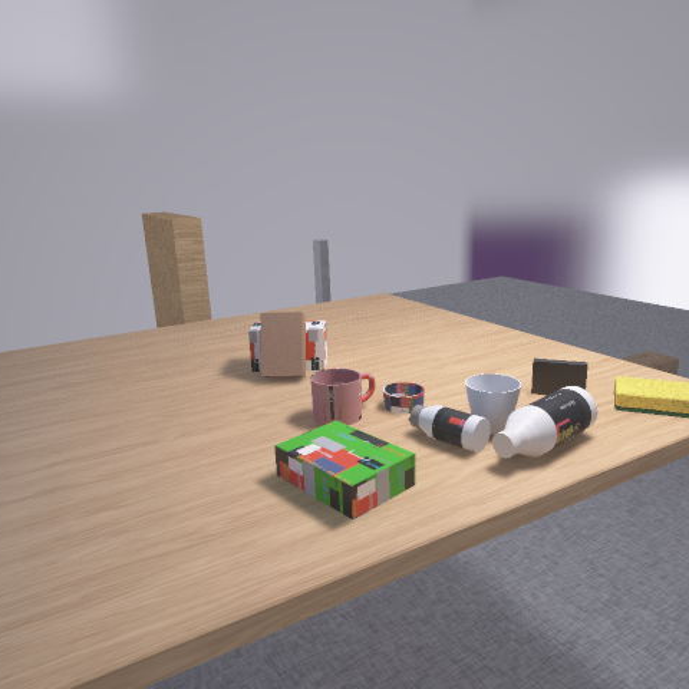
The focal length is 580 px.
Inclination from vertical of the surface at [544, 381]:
0°
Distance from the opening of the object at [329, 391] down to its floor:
5.7 cm
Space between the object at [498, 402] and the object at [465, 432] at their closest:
1.9 cm
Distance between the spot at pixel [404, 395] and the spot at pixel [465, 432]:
19.8 cm
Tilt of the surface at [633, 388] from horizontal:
1°
